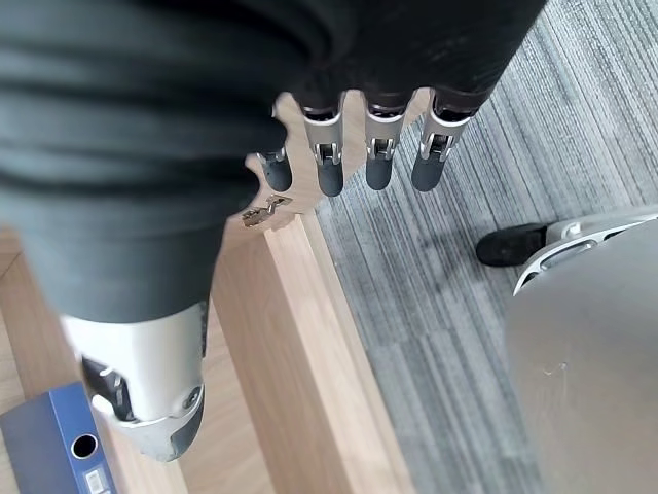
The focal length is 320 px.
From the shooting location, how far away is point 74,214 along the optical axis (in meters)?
0.053

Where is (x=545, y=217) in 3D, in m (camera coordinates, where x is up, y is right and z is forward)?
(0.067, 0.370, 0.517)

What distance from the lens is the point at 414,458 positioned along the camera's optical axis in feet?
2.133

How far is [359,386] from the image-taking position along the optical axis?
0.635 metres

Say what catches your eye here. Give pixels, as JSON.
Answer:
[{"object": "grey carpet", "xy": [432, 268]}]

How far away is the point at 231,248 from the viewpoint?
0.755m

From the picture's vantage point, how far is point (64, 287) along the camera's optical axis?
0.197 feet

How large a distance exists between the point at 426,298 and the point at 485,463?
0.318 m

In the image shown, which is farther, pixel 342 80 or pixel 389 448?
pixel 389 448

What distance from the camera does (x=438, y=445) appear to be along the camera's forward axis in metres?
0.626

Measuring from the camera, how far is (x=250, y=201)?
0.073 meters

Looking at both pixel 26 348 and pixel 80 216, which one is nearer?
pixel 80 216

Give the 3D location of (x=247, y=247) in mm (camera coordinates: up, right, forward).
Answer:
(28, -156, 737)

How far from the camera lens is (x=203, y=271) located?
0.245 feet

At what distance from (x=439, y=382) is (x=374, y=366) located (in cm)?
12.9

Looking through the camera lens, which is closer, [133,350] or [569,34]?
[133,350]

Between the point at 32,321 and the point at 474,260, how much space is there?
27.24 inches

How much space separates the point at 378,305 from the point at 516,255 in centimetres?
26.1
